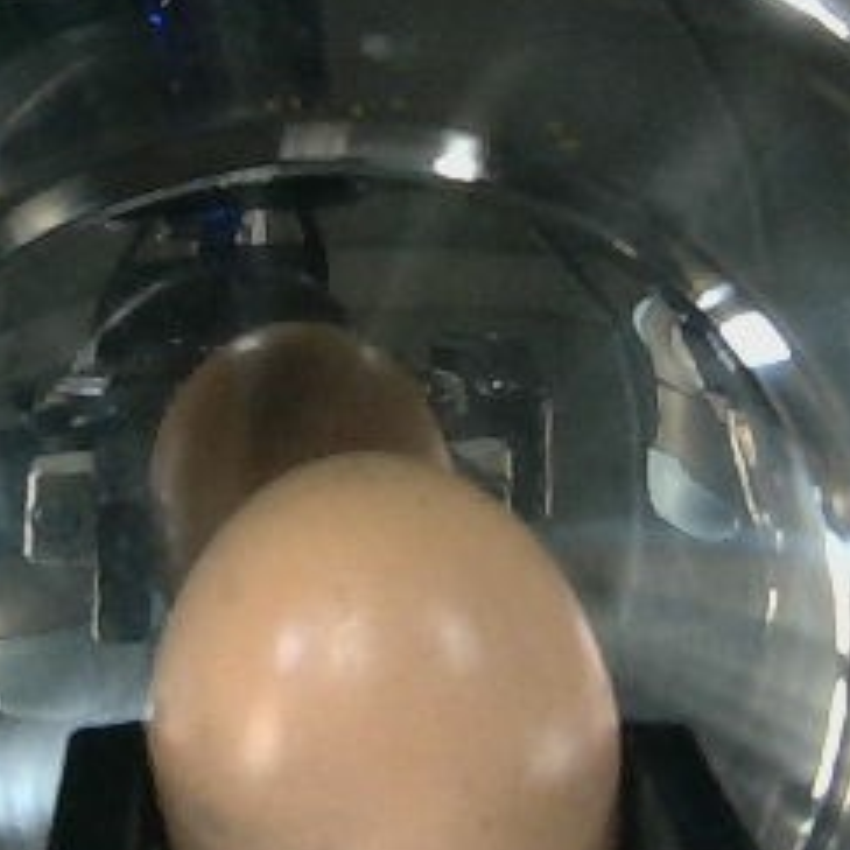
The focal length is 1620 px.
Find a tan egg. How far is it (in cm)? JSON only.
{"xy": [379, 687], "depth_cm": 13.8}
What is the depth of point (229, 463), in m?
0.18
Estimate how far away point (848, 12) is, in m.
0.17
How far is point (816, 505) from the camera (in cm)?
20.1
